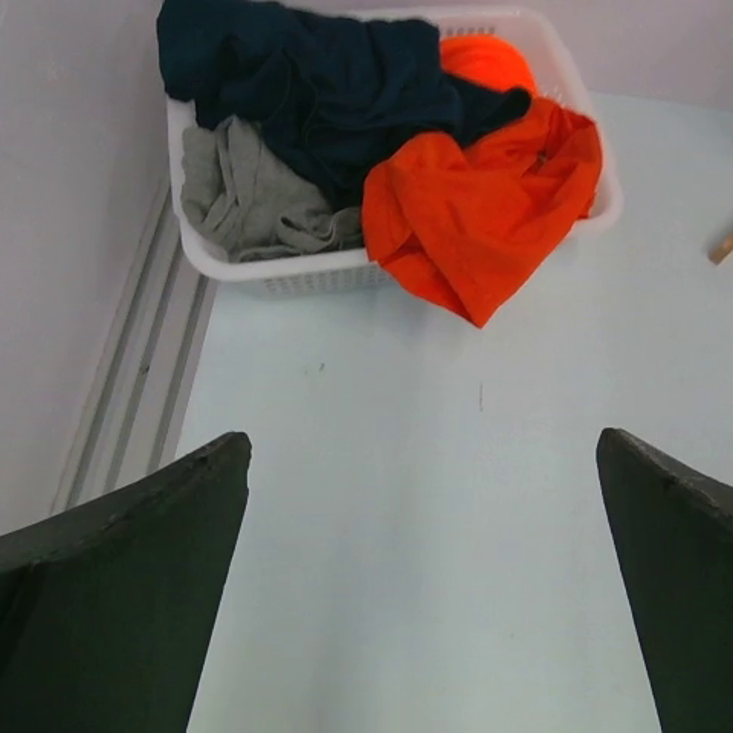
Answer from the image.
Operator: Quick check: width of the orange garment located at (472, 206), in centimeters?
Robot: I'd put it at 12.2 cm.
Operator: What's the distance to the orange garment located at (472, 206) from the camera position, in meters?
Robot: Roughly 0.395 m.
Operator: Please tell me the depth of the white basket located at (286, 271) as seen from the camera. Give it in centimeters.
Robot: Maybe 42.9 cm.
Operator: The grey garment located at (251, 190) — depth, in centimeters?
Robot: I'd estimate 43.3 cm.
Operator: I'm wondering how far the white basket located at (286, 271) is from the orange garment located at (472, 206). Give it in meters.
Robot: 0.141 m
